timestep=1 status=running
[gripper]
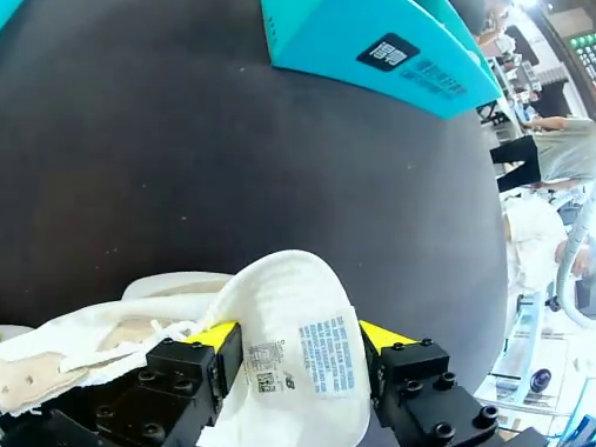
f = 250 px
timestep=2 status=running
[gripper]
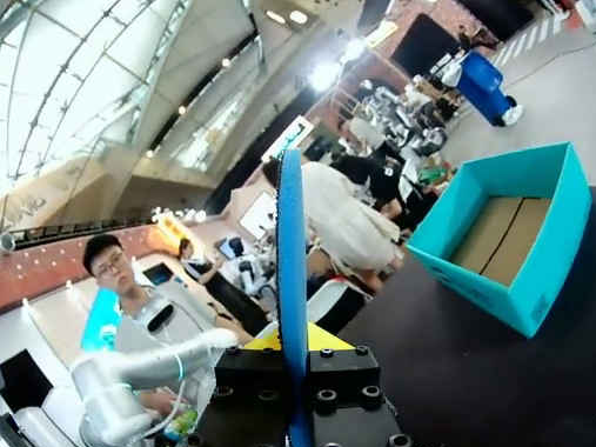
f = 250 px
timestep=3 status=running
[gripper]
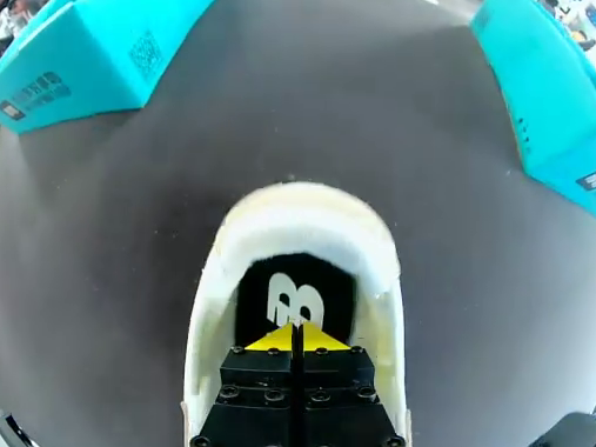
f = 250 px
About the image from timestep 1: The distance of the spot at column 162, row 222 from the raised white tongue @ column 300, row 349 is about 0.127 meters.
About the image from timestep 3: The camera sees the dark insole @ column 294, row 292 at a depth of 0.116 meters.
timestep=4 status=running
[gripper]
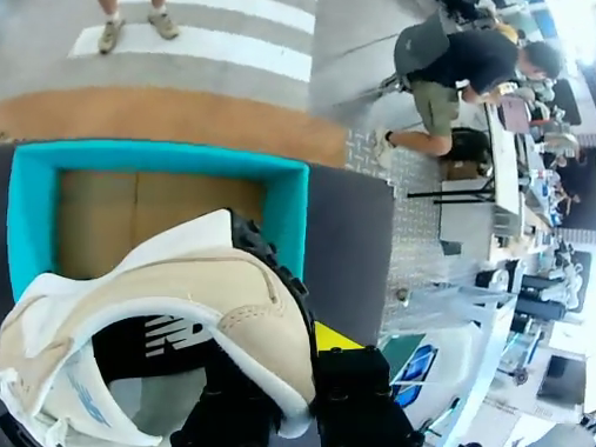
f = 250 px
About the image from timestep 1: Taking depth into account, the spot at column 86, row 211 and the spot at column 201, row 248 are 0.096 meters apart.
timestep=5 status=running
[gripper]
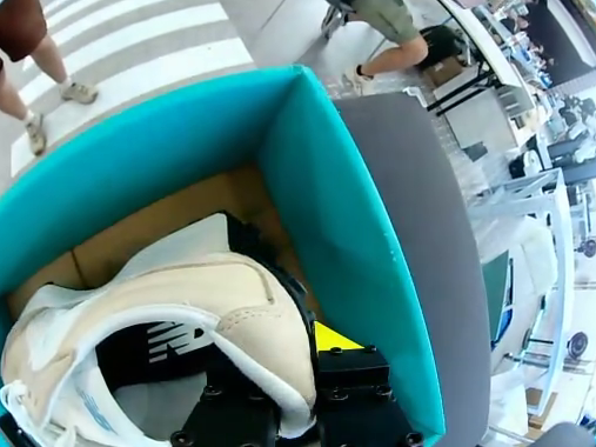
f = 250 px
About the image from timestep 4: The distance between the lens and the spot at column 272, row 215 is 0.371 meters.
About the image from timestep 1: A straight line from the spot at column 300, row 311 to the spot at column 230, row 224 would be 0.100 meters long.
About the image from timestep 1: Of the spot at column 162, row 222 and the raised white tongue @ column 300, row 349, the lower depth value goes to the raised white tongue @ column 300, row 349.
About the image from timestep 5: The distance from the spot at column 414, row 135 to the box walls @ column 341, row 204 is 0.281 meters.
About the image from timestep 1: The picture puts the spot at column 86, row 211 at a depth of 0.130 meters.
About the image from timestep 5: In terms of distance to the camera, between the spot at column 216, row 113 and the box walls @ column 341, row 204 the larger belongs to the box walls @ column 341, row 204.
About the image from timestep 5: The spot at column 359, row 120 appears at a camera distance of 0.304 meters.
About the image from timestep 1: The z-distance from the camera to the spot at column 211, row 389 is 0.069 meters.
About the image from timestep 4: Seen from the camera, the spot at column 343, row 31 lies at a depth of 1.434 meters.
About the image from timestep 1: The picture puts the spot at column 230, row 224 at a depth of 0.183 meters.
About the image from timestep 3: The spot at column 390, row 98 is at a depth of 0.197 meters.
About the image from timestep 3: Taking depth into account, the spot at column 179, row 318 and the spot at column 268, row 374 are 0.119 meters apart.
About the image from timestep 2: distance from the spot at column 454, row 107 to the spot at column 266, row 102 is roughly 4.672 meters
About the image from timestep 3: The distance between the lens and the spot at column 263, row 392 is 0.066 meters.
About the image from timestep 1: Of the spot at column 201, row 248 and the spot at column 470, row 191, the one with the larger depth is the spot at column 470, row 191.
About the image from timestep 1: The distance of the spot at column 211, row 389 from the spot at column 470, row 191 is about 0.513 meters.
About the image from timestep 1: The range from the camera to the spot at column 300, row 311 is 0.107 meters.
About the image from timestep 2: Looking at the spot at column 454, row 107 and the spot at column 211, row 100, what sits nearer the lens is the spot at column 454, row 107.
